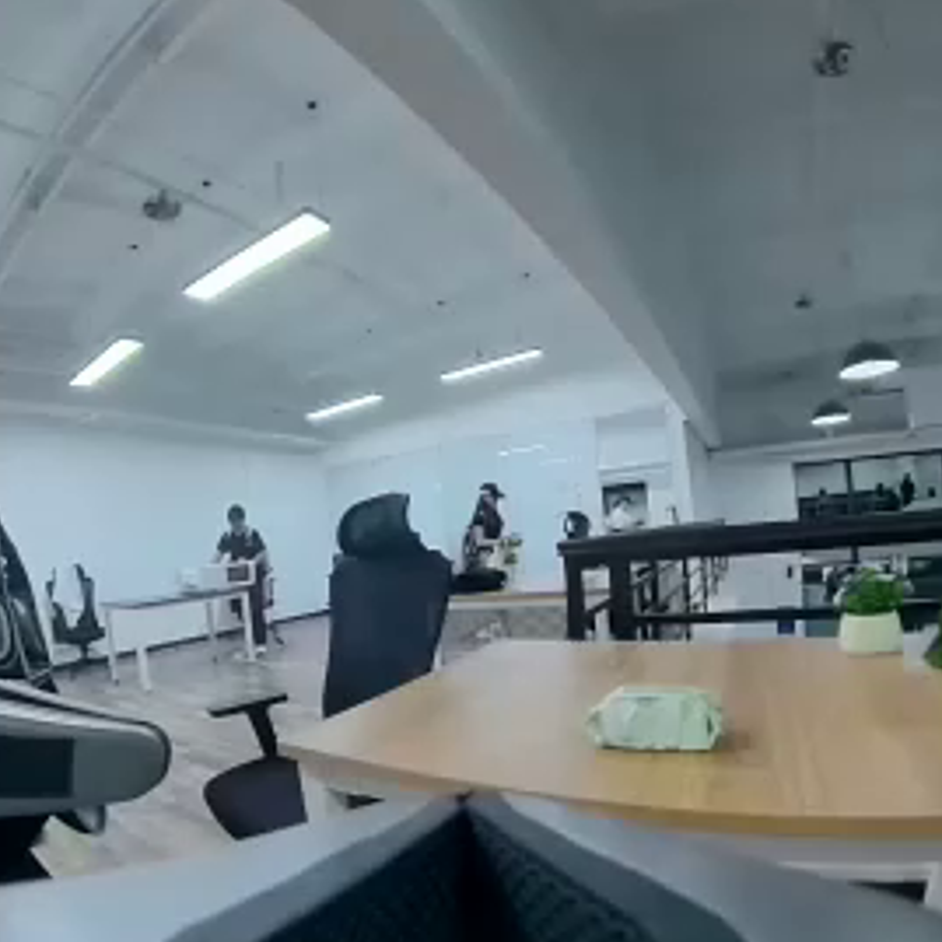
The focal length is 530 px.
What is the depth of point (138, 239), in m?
3.519
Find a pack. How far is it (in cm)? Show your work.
Pixel: (660, 723)
Endpoints: (590, 719), (723, 719)
Size in the image = 723 - 590 = 133 px
True size ≈ 16.9 cm
Distance = focal length × true size / size in the image = 530 × 16.9 / 133 = 67.3 cm
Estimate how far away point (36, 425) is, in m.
4.727
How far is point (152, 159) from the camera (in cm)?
272.3
